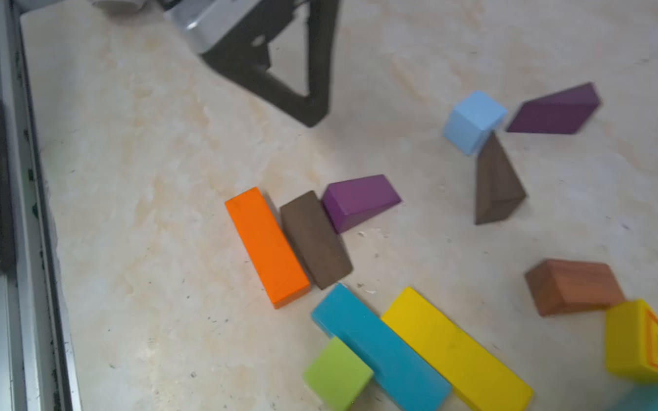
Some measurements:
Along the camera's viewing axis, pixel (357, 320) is 20.8 cm out.
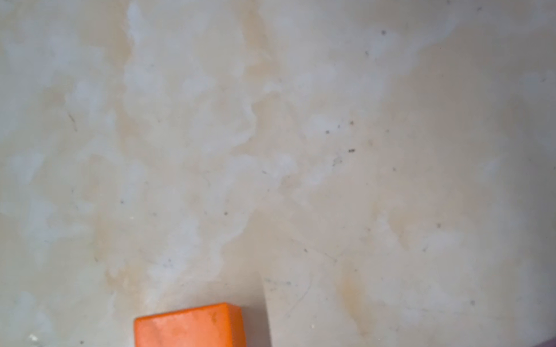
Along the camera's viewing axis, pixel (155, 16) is 15.8 cm out.
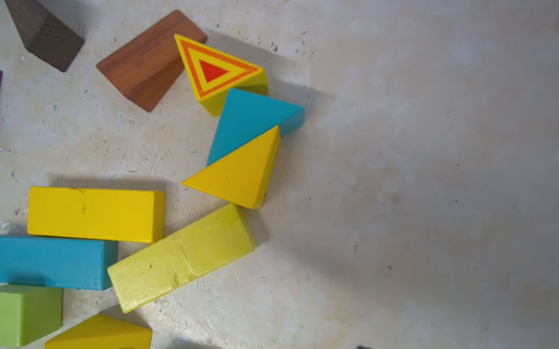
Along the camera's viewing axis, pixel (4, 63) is 19.0 cm out.
